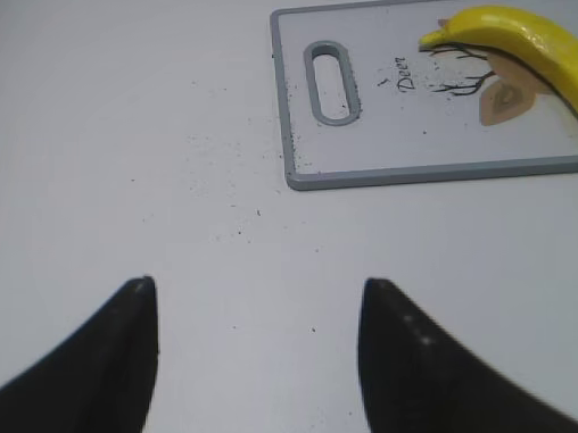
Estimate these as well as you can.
**need to line the fingers up with the banana, which way, left or right?
[A] right
[B] left**
[A] right

**How far is the banana from me, looking through this camera?
[A] 18 inches
[B] 12 inches
[C] 26 inches
[D] 8 inches**
[A] 18 inches

